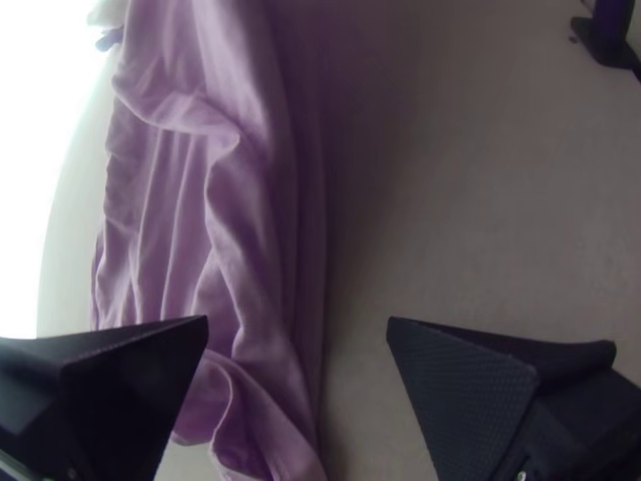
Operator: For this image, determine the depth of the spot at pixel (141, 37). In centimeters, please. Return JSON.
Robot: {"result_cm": 15.7}
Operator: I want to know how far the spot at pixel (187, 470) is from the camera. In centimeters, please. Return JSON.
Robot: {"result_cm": 15.9}
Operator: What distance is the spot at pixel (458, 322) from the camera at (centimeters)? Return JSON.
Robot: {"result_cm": 12.3}
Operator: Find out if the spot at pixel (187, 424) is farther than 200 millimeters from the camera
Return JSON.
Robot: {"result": false}
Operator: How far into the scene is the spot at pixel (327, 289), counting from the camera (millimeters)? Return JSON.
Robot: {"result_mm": 150}
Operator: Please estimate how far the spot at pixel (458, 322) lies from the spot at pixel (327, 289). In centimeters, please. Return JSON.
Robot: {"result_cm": 6.5}
